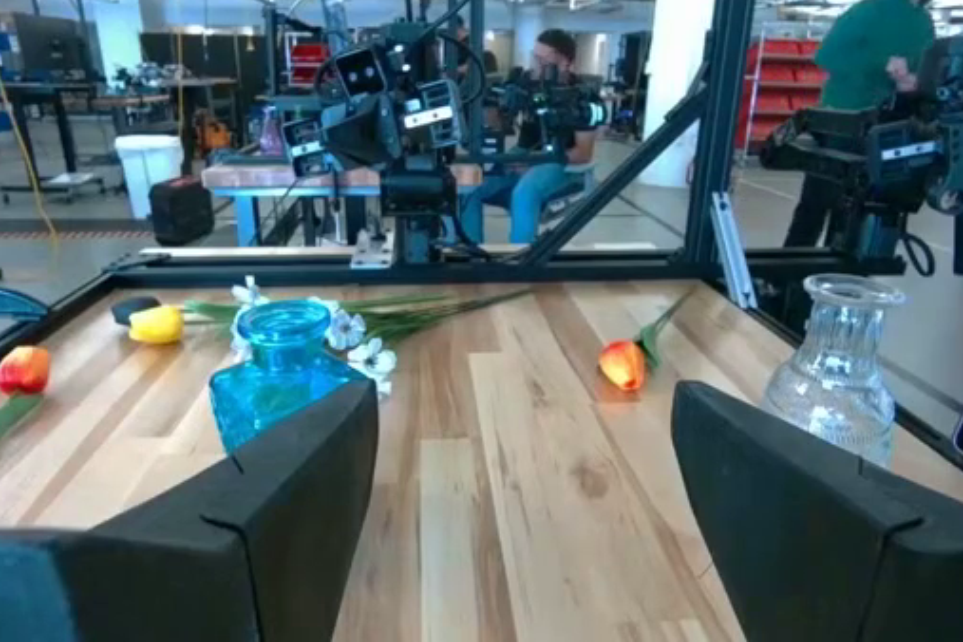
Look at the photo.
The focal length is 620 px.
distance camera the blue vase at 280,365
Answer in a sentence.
Looking through the camera, the blue vase at 280,365 is about 307 millimetres away.

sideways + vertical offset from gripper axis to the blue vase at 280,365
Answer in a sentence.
Aligning the claw with the blue vase at 280,365 in the gripper frame takes 109 millimetres to the left and 78 millimetres down.

